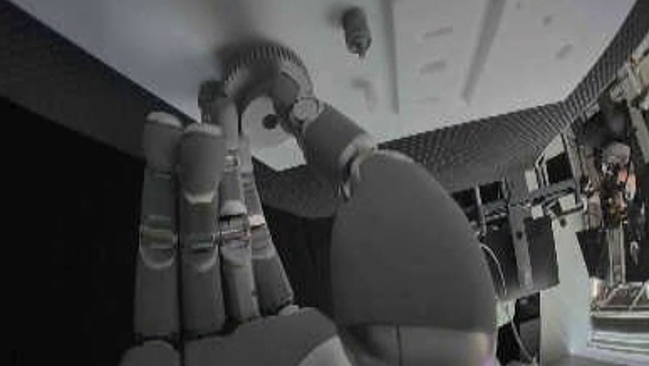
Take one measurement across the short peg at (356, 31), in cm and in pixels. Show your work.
Physical size: about 2.3 cm
Edges: (350, 7), (363, 57)
Apparent size = sqrt((363 - 350)^2 + (57 - 7)^2) = 52 px
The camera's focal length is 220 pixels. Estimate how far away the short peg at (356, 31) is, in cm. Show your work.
Distance = focal length * physical size / apparent size = 220 * 2.3 / 52 = 9.7 cm
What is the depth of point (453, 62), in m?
0.127
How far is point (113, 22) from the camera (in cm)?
8.4
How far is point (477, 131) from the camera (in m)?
0.234
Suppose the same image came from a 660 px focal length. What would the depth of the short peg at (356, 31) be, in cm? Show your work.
Distance = focal length * physical size / apparent size = 660 * 2.3 / 52 = 29.2 cm
